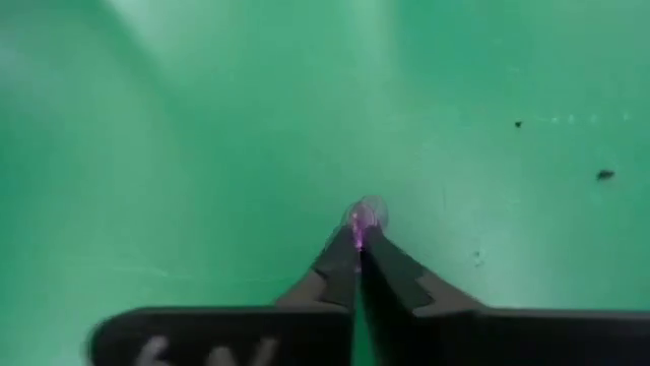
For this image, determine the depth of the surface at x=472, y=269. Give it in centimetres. 10.3 centimetres.
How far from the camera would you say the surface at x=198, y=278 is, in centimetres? 12.2 centimetres.
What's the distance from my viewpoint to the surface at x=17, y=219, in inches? 6.0 inches.
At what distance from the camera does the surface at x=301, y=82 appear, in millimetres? 147 millimetres.
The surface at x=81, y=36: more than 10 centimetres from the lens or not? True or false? True.
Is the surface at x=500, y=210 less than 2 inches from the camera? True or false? False.
